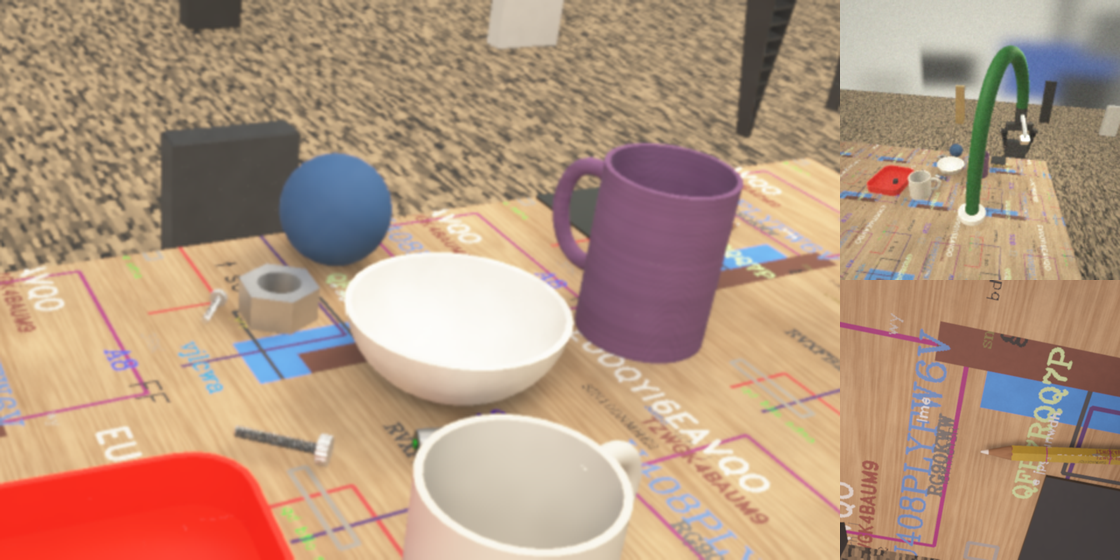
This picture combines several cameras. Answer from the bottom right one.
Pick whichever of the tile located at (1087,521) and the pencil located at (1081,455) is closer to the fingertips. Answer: the pencil
